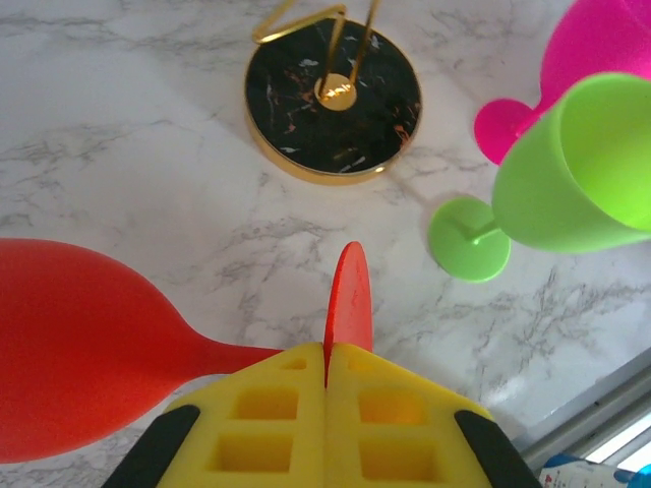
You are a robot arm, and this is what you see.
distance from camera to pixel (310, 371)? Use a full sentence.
Measured from the camera, pixel (310, 371) is 3.0 inches away.
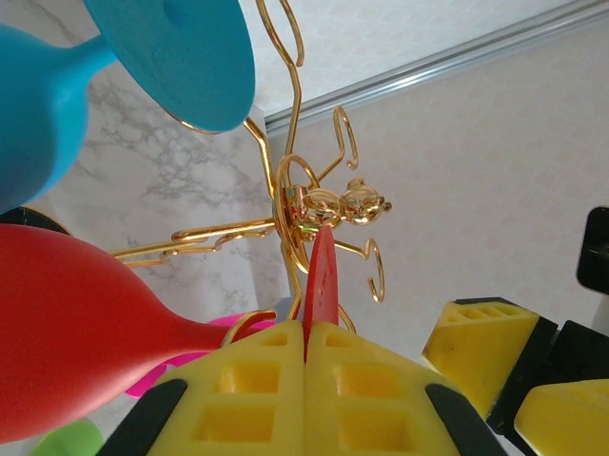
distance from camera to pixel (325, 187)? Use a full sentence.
Measured from the camera, pixel (325, 187) is 33.8 inches away.
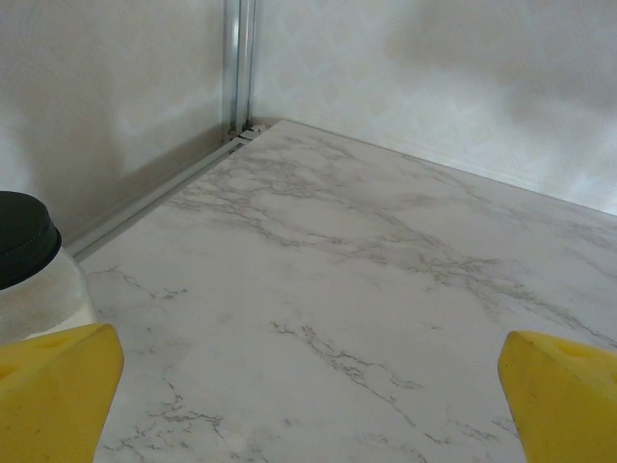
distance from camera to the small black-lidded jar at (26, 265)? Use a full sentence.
Measured from the camera, the small black-lidded jar at (26, 265) is 5.1 inches away.
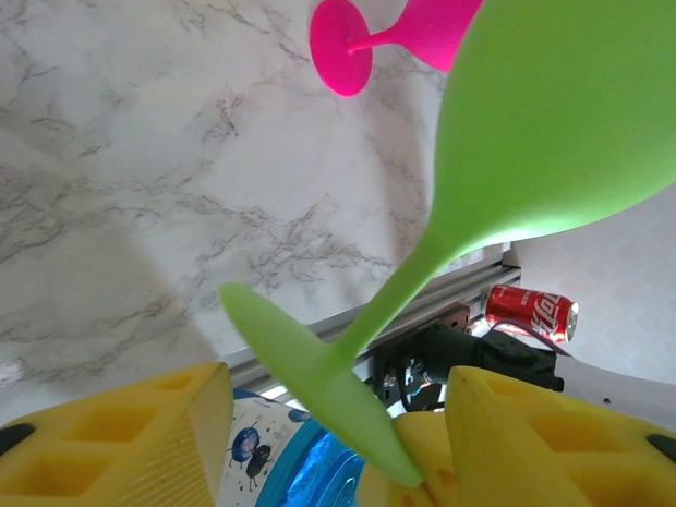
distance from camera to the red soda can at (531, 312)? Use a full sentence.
Measured from the camera, the red soda can at (531, 312) is 22.8 inches away.
